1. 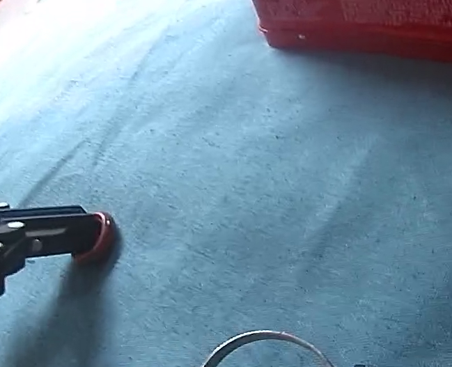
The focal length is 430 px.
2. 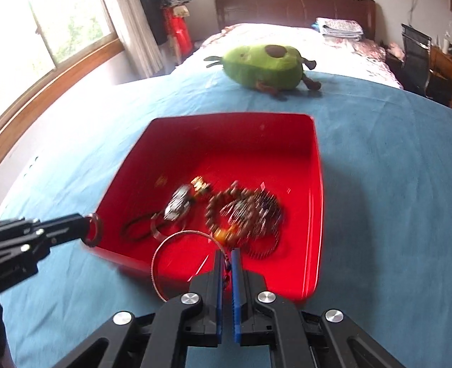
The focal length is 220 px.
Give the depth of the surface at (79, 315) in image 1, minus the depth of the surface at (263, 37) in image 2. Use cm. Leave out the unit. -153.6
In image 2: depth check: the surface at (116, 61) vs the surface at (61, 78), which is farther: surface at (116, 61)
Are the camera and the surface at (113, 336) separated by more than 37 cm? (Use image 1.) No
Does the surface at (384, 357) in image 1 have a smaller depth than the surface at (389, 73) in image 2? Yes
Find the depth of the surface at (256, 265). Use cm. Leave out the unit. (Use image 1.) 15.8
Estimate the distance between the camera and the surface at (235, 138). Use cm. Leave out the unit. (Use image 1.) 20.5
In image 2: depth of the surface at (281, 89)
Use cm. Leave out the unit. 42.2
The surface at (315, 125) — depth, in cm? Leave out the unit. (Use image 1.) 19.0
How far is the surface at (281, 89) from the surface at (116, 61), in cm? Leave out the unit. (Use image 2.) 174.0
